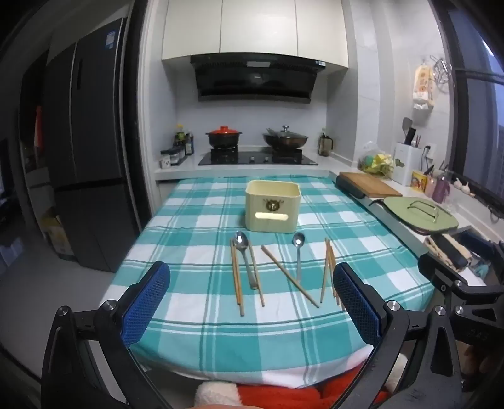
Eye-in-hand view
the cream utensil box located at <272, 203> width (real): 0.157 m
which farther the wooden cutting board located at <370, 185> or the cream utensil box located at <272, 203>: The wooden cutting board
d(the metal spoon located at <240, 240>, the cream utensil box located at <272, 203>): 0.137 m
